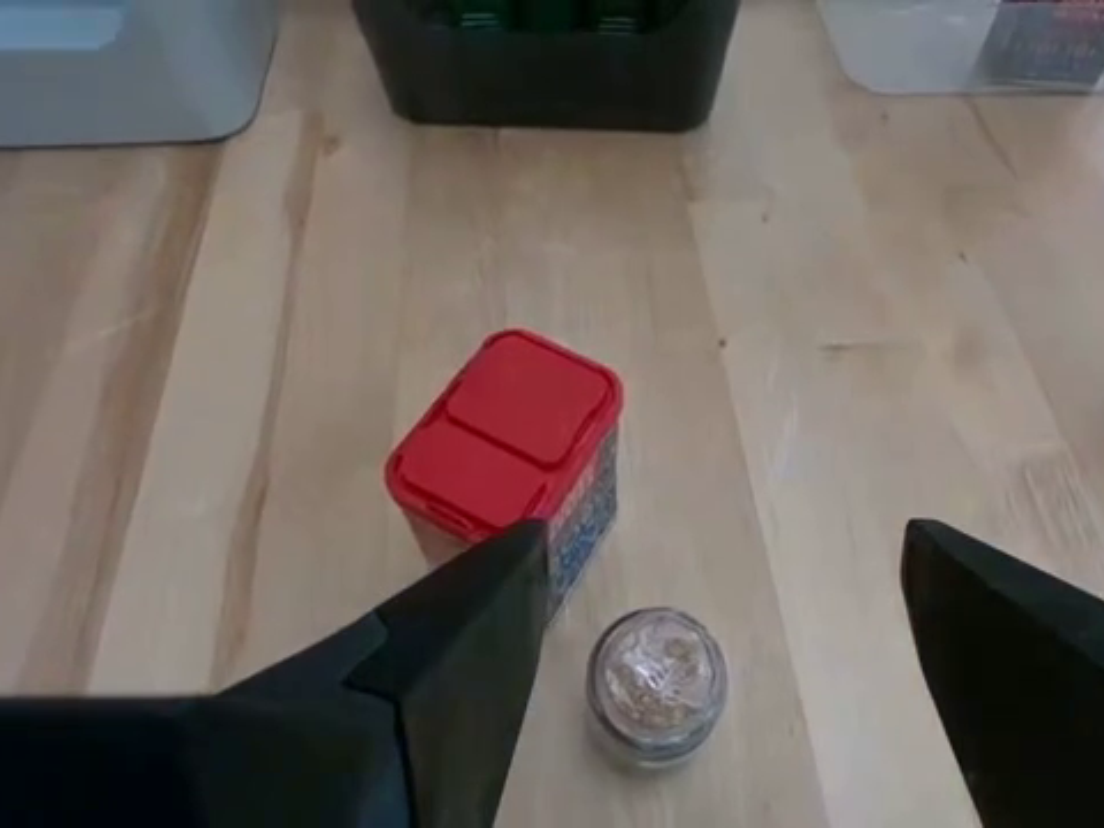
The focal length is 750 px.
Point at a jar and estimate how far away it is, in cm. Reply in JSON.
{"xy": [656, 677], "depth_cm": 19.8}
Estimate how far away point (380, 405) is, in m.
0.305
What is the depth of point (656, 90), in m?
0.385
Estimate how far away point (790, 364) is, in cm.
32.9
